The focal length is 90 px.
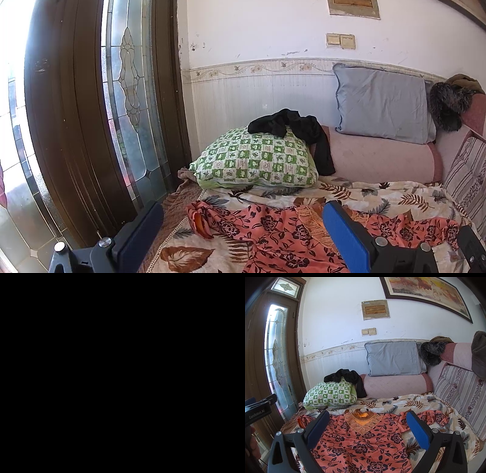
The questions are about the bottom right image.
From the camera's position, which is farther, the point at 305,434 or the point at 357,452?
the point at 357,452

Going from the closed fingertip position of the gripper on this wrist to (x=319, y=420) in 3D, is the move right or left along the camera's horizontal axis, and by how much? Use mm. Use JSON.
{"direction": "left", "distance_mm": 54}

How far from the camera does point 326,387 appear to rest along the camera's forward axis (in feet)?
2.542

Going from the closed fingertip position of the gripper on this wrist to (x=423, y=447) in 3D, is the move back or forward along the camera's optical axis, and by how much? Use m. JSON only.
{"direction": "back", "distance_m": 0.071}

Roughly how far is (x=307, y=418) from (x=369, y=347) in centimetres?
90.3

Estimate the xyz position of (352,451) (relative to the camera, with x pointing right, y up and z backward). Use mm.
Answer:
(-69, -322, -345)

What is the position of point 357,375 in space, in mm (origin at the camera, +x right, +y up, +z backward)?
(-98, 70, -903)

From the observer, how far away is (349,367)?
44.40 inches

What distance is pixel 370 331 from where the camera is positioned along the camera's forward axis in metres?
0.978

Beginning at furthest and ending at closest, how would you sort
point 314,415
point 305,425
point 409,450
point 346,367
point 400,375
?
1. point 346,367
2. point 400,375
3. point 314,415
4. point 305,425
5. point 409,450

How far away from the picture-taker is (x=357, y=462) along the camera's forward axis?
0.920 ft

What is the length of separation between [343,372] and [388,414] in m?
0.582

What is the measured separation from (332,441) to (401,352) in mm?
988

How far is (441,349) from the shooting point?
69.5 centimetres

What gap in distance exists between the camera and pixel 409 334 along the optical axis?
0.929m

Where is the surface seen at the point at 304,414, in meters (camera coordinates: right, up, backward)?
(-0.580, -0.289, -0.678)

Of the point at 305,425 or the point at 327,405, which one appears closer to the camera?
the point at 305,425

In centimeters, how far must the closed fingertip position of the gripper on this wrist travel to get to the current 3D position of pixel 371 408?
59.8

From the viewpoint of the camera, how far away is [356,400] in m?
0.855

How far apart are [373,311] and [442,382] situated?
1.112 meters

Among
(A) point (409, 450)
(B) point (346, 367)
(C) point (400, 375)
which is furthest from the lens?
(B) point (346, 367)

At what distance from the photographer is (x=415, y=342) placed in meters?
0.880

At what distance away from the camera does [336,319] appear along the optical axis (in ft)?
3.140

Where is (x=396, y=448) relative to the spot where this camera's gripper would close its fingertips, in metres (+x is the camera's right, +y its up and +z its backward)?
(0.142, -0.276, -0.220)

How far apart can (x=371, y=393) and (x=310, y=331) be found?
4.138 feet

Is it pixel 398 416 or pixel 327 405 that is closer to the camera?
pixel 398 416

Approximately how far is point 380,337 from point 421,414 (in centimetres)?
89.9
